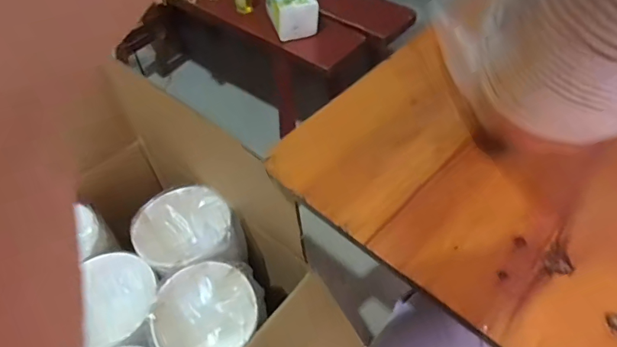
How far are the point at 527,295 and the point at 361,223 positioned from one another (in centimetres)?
17.1

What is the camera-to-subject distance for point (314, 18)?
98.1cm

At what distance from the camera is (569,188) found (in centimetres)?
45.9

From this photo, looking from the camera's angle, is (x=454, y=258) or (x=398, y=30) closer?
(x=454, y=258)

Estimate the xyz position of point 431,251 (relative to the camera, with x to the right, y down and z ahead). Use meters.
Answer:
(0.123, 0.078, 0.426)

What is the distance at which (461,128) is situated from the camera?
1.709ft

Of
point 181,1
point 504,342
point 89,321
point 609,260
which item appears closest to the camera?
point 504,342

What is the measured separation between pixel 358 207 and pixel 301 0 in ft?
2.133

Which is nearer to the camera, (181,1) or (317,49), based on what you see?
(317,49)

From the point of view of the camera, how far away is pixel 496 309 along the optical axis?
1.275 feet

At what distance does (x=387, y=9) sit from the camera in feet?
3.792

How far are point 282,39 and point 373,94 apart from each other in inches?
19.30

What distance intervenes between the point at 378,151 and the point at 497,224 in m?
0.162

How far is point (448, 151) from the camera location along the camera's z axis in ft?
1.645

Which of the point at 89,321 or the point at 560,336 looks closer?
the point at 560,336

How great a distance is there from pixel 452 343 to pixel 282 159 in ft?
1.010

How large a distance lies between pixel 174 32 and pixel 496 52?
1.317 meters

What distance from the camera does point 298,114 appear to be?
41.41 inches

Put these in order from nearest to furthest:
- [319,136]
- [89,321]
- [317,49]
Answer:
[319,136] → [89,321] → [317,49]

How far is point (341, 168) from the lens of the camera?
0.511 m

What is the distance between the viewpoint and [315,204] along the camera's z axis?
47.2 cm

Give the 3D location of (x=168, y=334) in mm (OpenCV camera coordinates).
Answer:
(-209, 241, 638)

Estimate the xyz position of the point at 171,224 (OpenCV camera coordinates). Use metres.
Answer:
(-0.239, 0.090, 0.747)
